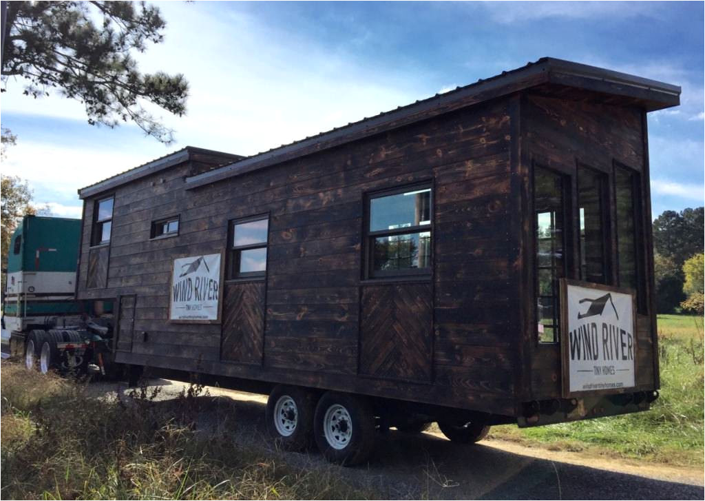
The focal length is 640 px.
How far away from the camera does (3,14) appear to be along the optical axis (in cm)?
493

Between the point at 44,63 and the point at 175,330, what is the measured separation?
4376 millimetres

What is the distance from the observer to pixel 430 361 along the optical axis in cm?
637

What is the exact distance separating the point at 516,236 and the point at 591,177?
195 centimetres

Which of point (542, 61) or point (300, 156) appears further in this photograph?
point (300, 156)

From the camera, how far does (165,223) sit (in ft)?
36.5

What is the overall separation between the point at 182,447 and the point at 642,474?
480cm

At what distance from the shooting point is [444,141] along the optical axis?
664cm

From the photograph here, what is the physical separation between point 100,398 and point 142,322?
3284 millimetres

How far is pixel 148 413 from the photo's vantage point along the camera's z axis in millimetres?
6184

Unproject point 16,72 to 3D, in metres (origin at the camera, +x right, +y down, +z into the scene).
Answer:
(-4.80, -2.55, 9.19)

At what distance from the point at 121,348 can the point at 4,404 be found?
11.1 ft

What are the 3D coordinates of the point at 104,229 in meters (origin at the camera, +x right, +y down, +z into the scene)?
(-5.04, -0.42, 13.07)

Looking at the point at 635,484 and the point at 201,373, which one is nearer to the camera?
the point at 635,484

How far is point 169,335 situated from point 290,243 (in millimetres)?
3238

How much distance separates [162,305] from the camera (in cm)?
1055

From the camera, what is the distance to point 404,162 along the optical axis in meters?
7.05

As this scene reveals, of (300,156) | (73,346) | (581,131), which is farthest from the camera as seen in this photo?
(73,346)

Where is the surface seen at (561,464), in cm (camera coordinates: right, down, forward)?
(235, 241, 724)

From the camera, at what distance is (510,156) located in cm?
593

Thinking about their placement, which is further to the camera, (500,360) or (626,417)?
(626,417)

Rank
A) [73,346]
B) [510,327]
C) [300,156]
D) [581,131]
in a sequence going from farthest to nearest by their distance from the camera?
1. [73,346]
2. [300,156]
3. [581,131]
4. [510,327]

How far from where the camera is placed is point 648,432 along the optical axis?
859cm
